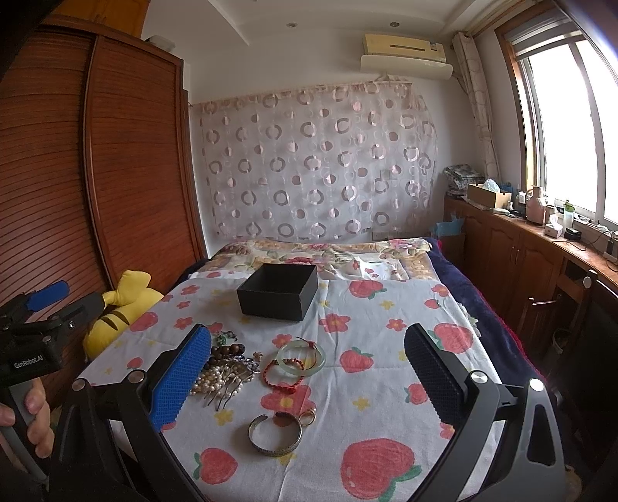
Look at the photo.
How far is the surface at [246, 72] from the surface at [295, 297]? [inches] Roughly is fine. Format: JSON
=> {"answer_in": 95}
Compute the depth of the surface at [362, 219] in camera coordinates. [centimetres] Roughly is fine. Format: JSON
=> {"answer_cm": 221}
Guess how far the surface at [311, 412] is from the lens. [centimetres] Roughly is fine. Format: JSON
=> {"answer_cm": 24}
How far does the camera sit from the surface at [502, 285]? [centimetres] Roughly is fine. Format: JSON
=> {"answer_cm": 117}
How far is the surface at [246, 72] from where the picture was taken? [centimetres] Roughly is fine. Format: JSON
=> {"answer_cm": 175}
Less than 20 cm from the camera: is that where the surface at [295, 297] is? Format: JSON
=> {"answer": false}
